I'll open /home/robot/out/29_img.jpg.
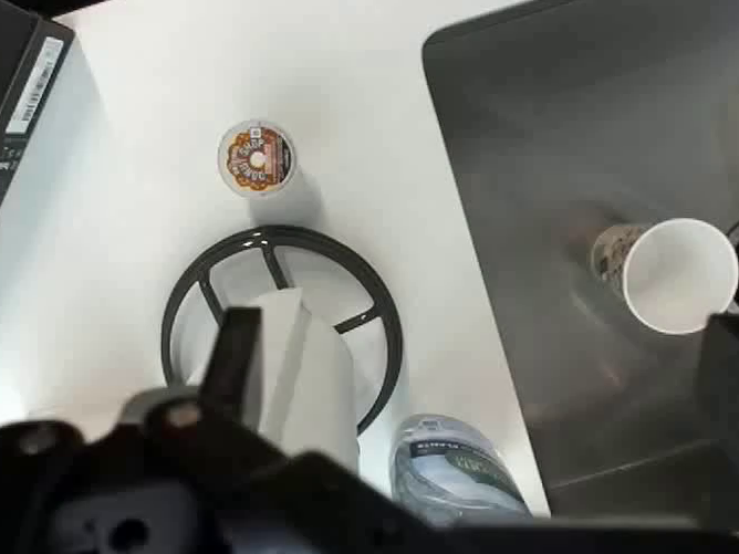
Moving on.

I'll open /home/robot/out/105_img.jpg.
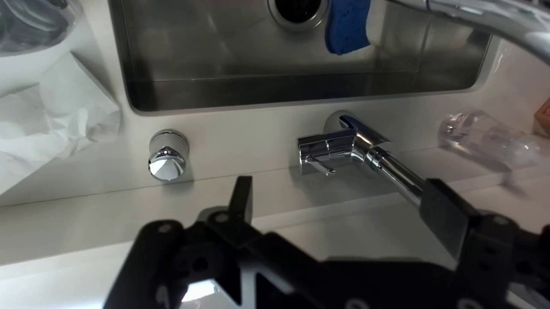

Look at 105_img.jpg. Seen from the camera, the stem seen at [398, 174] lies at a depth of 348mm.
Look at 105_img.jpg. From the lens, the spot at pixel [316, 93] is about 587mm away.
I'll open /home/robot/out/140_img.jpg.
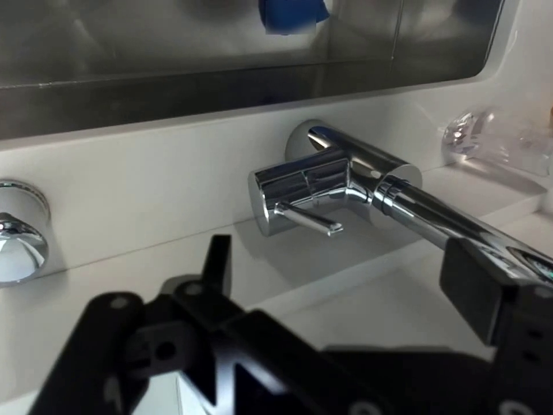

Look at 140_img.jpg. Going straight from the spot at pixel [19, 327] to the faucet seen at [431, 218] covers 271mm.
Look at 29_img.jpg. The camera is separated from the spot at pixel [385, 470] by 576mm.
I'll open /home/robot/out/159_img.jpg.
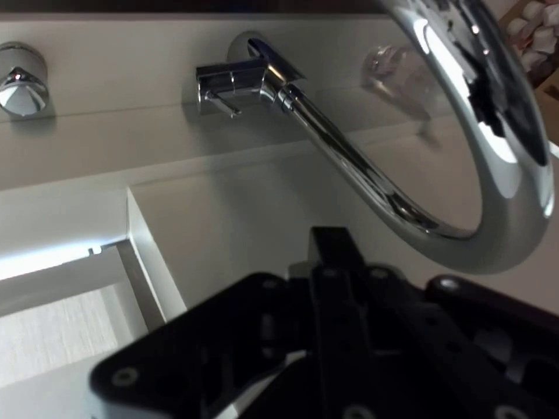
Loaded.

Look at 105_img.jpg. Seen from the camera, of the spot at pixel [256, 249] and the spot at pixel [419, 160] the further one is the spot at pixel [419, 160].
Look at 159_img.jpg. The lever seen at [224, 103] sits 421mm from the camera.
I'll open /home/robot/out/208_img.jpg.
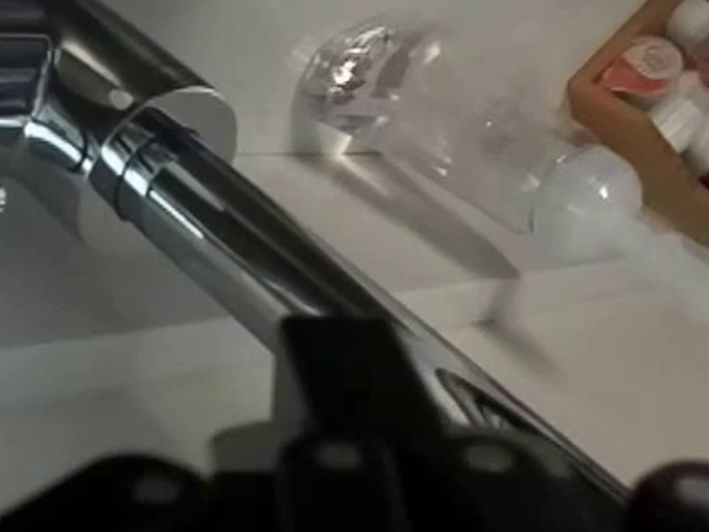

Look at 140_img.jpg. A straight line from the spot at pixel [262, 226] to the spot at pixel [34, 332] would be 162mm long.
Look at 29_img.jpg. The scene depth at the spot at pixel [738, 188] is 735mm.
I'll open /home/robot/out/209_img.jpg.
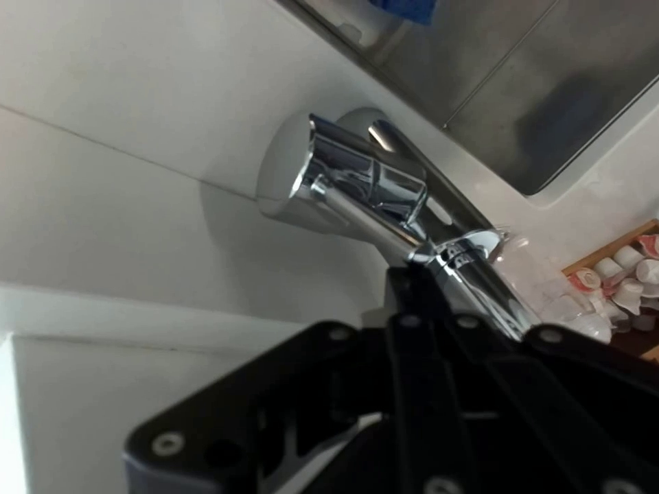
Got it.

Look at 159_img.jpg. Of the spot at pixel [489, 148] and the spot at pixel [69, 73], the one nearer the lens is the spot at pixel [489, 148].
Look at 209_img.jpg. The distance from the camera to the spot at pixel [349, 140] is 216mm.
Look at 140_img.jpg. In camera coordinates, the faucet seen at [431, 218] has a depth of 279mm.
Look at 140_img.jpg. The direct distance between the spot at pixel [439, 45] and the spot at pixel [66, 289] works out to 551mm.
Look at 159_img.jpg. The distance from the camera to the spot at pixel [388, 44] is 626mm.
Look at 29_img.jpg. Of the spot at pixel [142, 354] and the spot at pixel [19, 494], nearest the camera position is the spot at pixel [19, 494].
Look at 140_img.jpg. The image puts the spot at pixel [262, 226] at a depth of 306mm.
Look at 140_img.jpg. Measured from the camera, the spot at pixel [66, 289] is 290mm away.
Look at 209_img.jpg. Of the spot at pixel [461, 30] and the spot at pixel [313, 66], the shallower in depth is the spot at pixel [313, 66].
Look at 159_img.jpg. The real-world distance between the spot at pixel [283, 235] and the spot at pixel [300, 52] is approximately 262mm.
